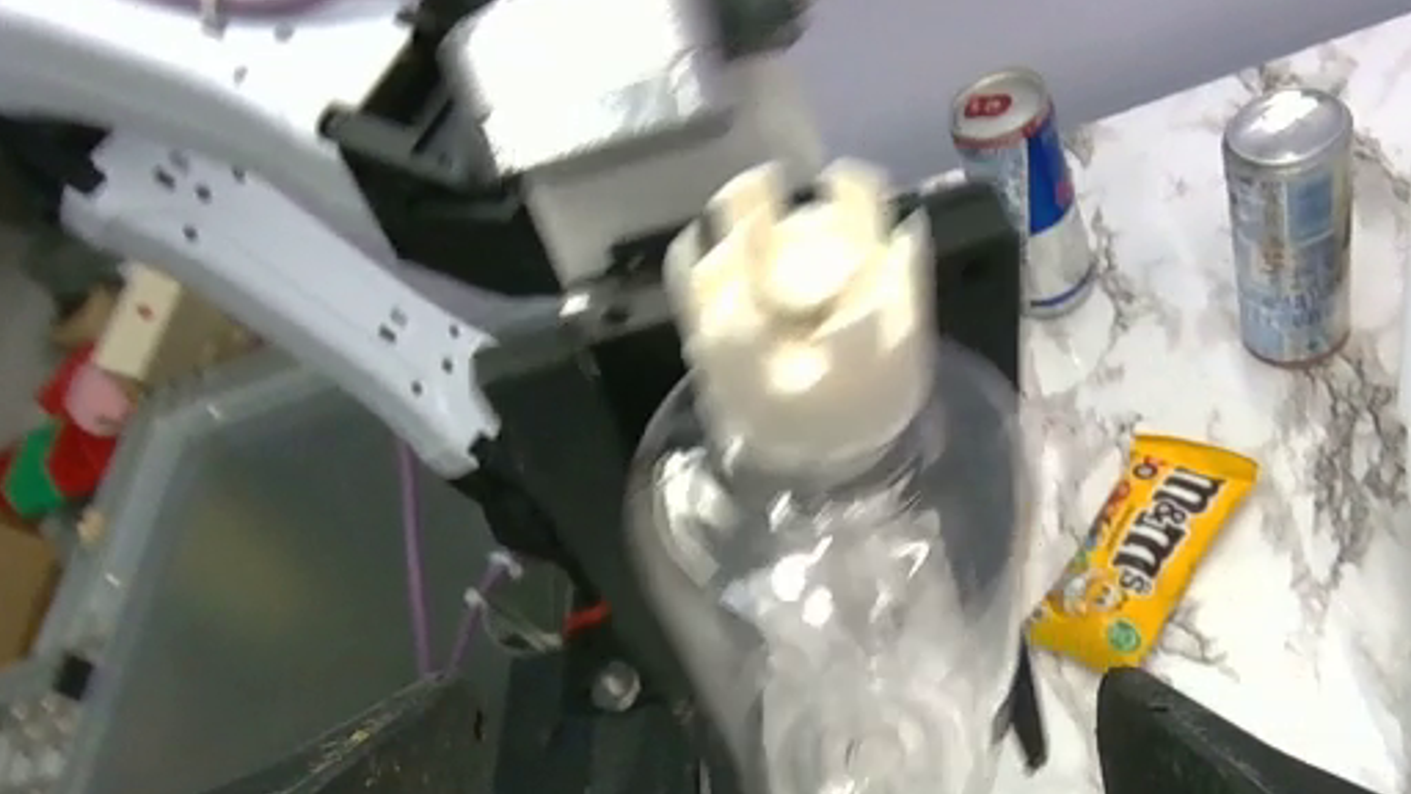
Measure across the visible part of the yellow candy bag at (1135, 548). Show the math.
Actual size ≈ 5.1 cm
Edge pixels: (1094, 524), (1189, 580)
Size in the image = √((1189 − 1094)² + (580 − 524)²) = 110 px
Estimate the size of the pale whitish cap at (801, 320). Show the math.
Actual size ≈ 3.5 cm
Edge pixels: (794, 205), (810, 467)
Size in the image = √((810 − 794)² + (467 − 205)²) = 262 px
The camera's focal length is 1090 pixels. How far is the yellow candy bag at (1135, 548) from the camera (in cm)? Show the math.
Distance = focal length × actual size ÷ size in the image = 1090 × 5.1 ÷ 110 = 50.5 cm
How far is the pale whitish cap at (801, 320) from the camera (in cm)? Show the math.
Distance = focal length × actual size ÷ size in the image = 1090 × 3.5 ÷ 262 = 14.6 cm
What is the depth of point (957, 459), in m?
0.156
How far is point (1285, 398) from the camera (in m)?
0.547
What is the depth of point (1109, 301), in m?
0.623
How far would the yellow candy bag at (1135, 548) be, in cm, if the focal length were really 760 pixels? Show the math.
Distance = focal length × actual size ÷ size in the image = 760 × 5.1 ÷ 110 = 35.2 cm
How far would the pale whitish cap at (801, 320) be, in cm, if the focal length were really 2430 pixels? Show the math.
Distance = focal length × actual size ÷ size in the image = 2430 × 3.5 ÷ 262 = 32.5 cm
